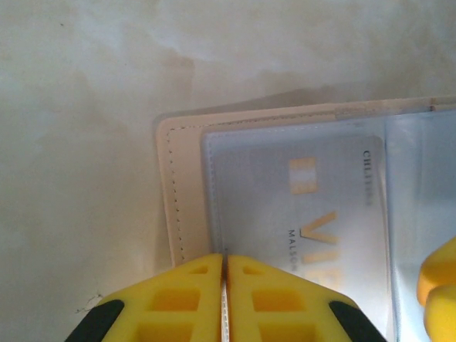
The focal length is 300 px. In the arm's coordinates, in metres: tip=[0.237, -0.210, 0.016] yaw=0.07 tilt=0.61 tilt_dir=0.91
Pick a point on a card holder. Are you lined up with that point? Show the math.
Card holder: pixel (184, 195)
Going straight down, the gripper lands at: (219, 265)
Offset right in the image ~ -0.011 m
Offset up in the image ~ 0.023 m
Image right, in the arm's axes = (cos(yaw), sin(yaw)) = (cos(0.07), sin(0.07)) = (0.998, 0.070)
Image up, in the arm's axes = (-sin(yaw), cos(yaw)) = (-0.070, 0.998)
Move = offset right * image right + offset up * image up = -0.011 * (0.998, 0.070) + 0.023 * (-0.070, 0.998) = (-0.013, 0.022) m
Goal = tip + move = (0.237, -0.210) + (-0.013, 0.022) = (0.224, -0.188) m
Distance to move = sqrt((-0.013)**2 + 0.022**2) = 0.026 m
Lined up (within 0.02 m)? 0.026 >= 0.02, so no
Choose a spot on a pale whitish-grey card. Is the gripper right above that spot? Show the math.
Pale whitish-grey card: pixel (289, 203)
Going straight down, the gripper lands at: (219, 265)
Offset right in the image ~ 0.026 m
Offset up in the image ~ 0.018 m
Image right, in the arm's axes = (cos(yaw), sin(yaw)) = (cos(0.07), sin(0.07)) = (0.998, 0.070)
Image up, in the arm's axes = (-sin(yaw), cos(yaw)) = (-0.070, 0.998)
Move = offset right * image right + offset up * image up = 0.026 * (0.998, 0.070) + 0.018 * (-0.070, 0.998) = (0.025, 0.020) m
Goal = tip + move = (0.237, -0.210) + (0.025, 0.020) = (0.262, -0.190) m
Distance to move = sqrt(0.025**2 + 0.020**2) = 0.032 m
Lined up (within 0.02 m)? 0.032 >= 0.02, so no
